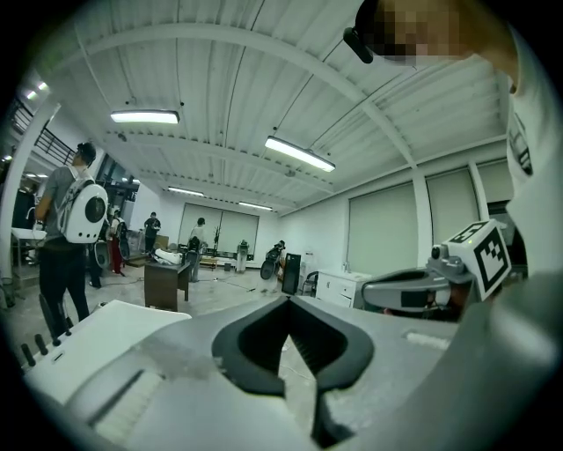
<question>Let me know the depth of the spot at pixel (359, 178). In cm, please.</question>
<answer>It's about 245.2 cm away.</answer>
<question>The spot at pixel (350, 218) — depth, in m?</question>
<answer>Depth: 2.950 m.</answer>
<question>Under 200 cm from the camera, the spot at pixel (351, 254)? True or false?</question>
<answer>False</answer>
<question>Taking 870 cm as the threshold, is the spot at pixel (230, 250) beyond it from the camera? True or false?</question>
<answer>False</answer>
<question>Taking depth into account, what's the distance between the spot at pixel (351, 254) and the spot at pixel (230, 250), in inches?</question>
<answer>approx 161.1 in</answer>
